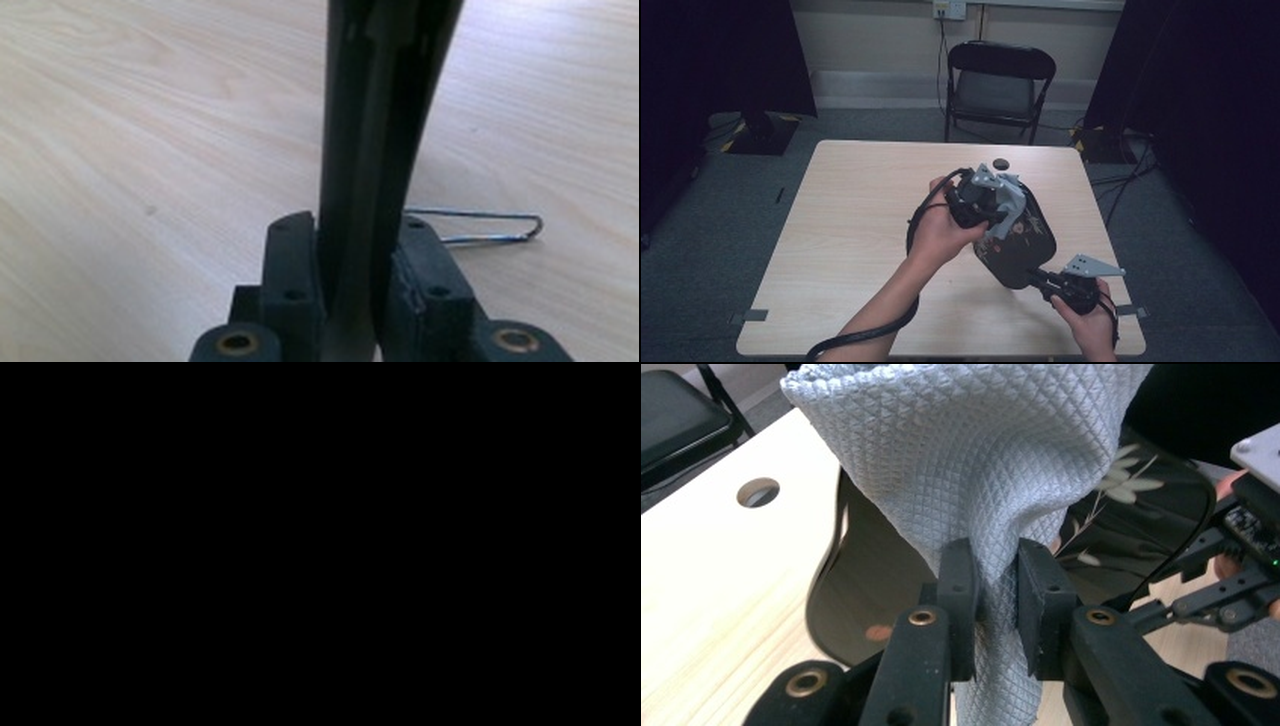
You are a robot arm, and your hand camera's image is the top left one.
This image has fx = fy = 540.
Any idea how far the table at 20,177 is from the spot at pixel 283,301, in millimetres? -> 275mm
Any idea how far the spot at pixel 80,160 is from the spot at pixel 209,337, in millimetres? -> 261mm
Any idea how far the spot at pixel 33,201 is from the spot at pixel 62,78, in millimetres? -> 130mm
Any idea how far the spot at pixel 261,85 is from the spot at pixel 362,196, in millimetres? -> 260mm
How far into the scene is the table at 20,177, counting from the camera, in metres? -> 0.296m
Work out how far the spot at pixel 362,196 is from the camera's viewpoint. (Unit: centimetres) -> 7.7cm
